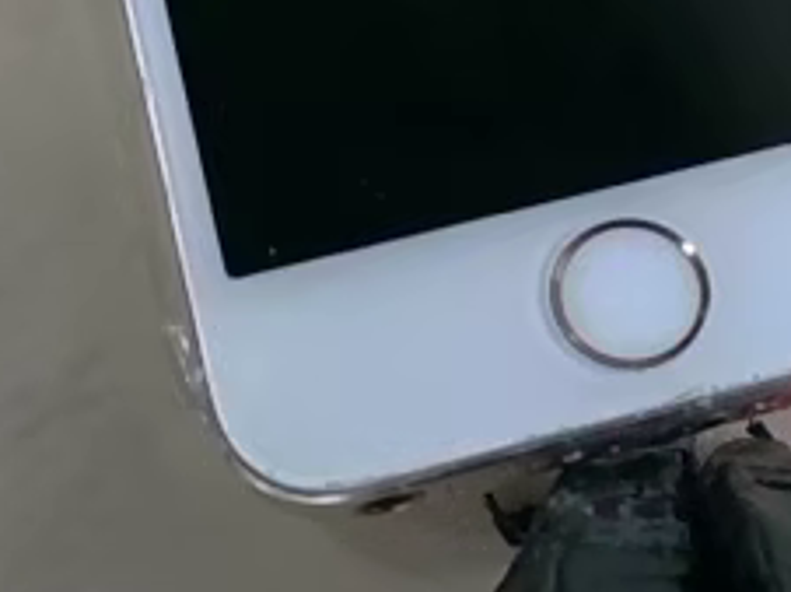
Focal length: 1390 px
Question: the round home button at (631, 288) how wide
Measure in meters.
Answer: 0.011

